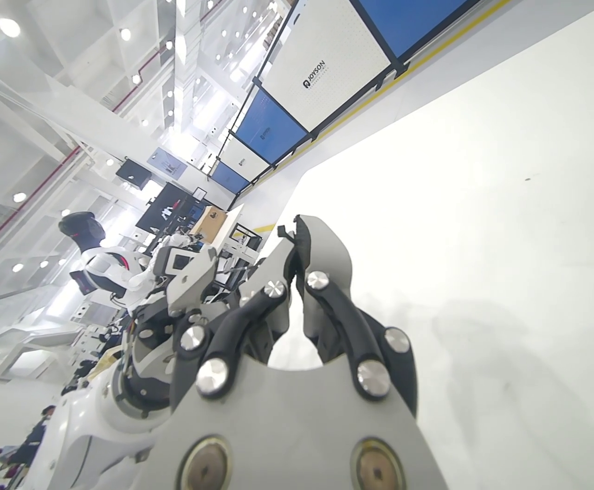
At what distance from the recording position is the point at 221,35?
432.7cm

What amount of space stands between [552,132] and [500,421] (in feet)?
0.83

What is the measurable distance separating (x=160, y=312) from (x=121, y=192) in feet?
18.45

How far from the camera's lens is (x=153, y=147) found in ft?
12.05

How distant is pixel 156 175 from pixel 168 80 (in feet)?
7.26

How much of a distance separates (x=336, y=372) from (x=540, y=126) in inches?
11.99

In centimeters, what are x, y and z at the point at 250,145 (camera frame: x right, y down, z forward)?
(-107.8, -149.7, 363.5)

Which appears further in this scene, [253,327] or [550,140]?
[550,140]

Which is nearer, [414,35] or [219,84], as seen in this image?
[414,35]

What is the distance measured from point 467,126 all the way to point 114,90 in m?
5.70

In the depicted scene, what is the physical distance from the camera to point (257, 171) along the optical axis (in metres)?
4.24

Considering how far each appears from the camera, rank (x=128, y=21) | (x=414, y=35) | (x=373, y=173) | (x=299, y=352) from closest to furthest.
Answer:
(x=299, y=352)
(x=373, y=173)
(x=414, y=35)
(x=128, y=21)

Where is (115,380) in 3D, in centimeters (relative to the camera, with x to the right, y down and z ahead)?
(-18.2, 14.0, 19.1)

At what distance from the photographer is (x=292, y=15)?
79.52 inches

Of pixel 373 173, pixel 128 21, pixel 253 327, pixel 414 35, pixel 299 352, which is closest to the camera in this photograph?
pixel 253 327

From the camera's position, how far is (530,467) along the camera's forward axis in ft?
0.39

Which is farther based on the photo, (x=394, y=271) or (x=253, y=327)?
(x=394, y=271)

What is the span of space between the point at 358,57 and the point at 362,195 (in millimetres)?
2465

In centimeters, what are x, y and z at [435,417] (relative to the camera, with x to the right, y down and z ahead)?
(9.6, 14.6, 16.1)

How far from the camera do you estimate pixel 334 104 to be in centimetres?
259.7

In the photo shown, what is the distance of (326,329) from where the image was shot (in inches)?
3.24

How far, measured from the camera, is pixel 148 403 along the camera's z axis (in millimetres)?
186

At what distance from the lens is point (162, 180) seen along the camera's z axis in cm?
399.6
